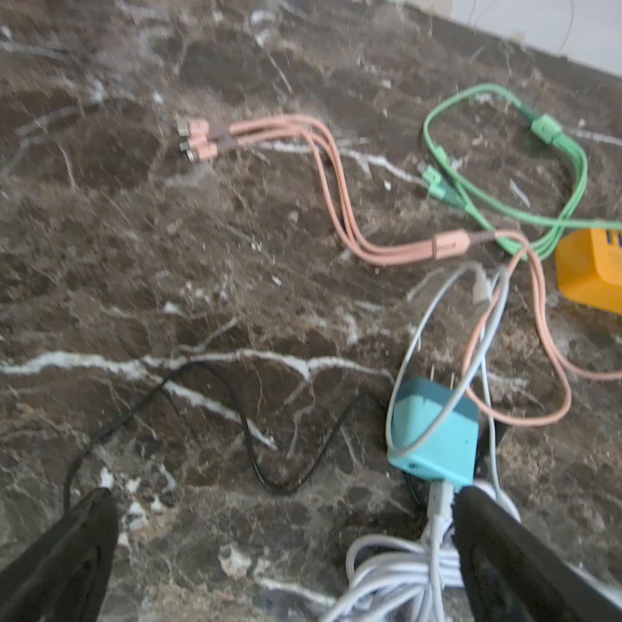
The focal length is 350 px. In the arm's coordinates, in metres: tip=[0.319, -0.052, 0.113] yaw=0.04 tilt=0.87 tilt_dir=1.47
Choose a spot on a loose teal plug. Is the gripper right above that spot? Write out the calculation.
Loose teal plug: at (433, 430)
Spot straight below the gripper: (248, 489)
Offset right in the image ≈ 0.093 m
Offset up in the image ≈ 0.025 m
Image right, in the arm's axes = (cos(yaw), sin(yaw)) = (cos(0.04), sin(0.04)) = (0.999, 0.040)
Image up, in the arm's axes = (-sin(yaw), cos(yaw)) = (-0.040, 0.999)
Move = offset right × image right + offset up × image up = 0.093 × (0.999, 0.040) + 0.025 × (-0.040, 0.999) = (0.092, 0.029) m
Target = tip + move = (0.319, -0.052) + (0.092, 0.029) = (0.411, -0.023) m
Length of the move = √(0.092² + 0.029²) = 0.096 m
Lined up (within 0.02 m)? 0.096 ≥ 0.02, so no
